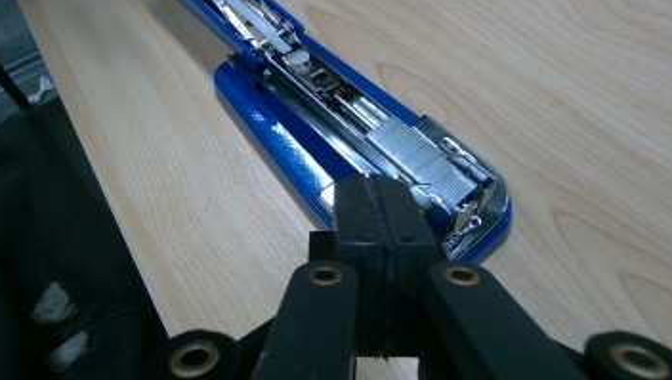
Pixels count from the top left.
distance camera the stapler at <338, 125>
14.0 cm.
How far is point <222, 168> from me, looking through this camera?
17.0 cm.
camera to point <182, 216> distance pls
16.0 cm.
What depth would a depth sensor at the camera report for point <230, 109>?
18.5 cm.
What's the z-distance of point <602, 157> from the camera?
16.0 cm.
